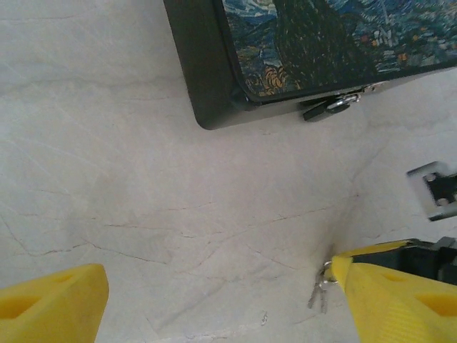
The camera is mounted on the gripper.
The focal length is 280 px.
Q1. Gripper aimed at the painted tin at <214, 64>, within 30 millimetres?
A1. no

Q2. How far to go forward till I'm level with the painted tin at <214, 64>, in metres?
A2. The forward offset of the painted tin at <214, 64> from the gripper's fingertips along the gripper's axis is 0.116 metres.

